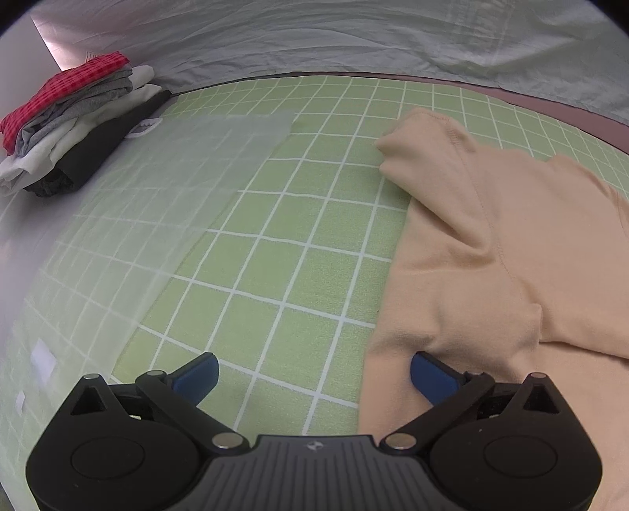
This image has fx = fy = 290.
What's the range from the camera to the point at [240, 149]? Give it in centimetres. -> 28.1 cm
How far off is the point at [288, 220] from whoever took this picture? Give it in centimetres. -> 21.8 cm
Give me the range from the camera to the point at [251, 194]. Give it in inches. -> 9.5 in
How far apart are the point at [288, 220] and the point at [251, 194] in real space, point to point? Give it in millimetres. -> 51 mm
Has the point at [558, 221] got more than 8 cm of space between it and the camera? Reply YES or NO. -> YES
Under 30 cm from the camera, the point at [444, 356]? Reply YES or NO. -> YES
